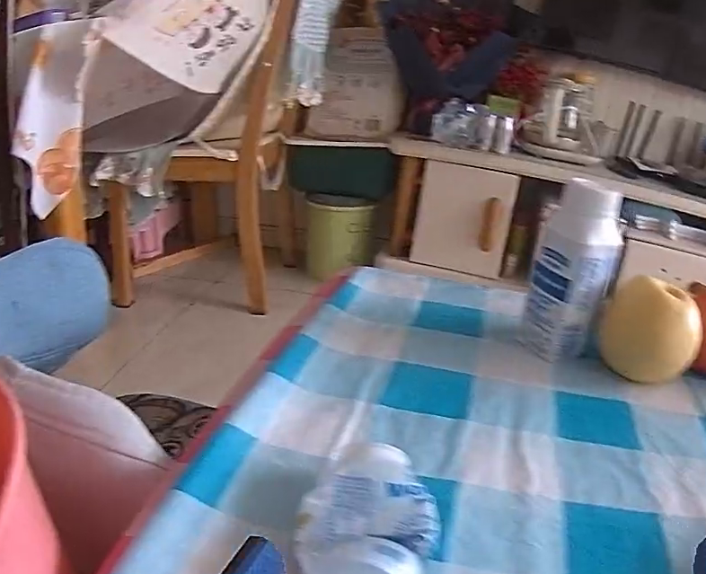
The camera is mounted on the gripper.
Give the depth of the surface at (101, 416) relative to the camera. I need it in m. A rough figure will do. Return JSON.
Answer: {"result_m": 0.3}
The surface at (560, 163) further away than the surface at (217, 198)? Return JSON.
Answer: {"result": false}
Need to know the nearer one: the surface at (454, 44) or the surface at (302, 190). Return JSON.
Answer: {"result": "surface at (454, 44)"}
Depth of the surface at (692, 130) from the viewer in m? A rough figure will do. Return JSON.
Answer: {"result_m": 1.4}
